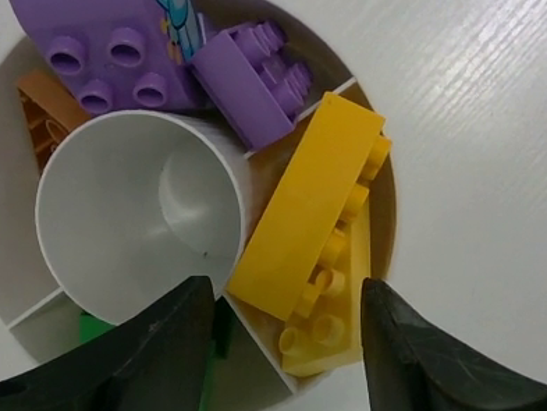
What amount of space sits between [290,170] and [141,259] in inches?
2.99

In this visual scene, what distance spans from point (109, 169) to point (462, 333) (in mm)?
180

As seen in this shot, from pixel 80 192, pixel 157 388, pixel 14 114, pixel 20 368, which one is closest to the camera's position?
pixel 157 388

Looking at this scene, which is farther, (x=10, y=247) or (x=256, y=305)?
(x=10, y=247)

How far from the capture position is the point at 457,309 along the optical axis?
0.256m

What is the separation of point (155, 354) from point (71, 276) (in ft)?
0.245

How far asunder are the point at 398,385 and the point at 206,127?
9.6cm

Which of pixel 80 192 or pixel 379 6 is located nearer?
pixel 80 192

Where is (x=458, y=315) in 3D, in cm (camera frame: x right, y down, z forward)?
(8.9, 5.3, 25.6)

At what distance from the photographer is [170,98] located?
154 millimetres

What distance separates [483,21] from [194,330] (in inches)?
7.64

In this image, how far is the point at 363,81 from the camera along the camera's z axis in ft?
0.827

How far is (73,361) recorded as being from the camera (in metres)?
0.090

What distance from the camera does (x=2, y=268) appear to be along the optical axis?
192mm

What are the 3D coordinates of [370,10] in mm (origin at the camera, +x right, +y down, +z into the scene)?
(45, -89, 248)

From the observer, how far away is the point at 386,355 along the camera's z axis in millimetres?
96

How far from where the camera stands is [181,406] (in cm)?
11.6

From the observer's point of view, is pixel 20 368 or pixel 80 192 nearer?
pixel 80 192

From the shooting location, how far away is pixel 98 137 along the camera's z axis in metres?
0.159

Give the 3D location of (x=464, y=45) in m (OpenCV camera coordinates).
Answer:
(0.086, -0.072, 0.243)

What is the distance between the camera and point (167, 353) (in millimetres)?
106

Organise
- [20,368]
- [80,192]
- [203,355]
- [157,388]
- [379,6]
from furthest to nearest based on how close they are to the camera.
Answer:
[20,368] → [379,6] → [80,192] → [203,355] → [157,388]

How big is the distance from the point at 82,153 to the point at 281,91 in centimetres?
6.0
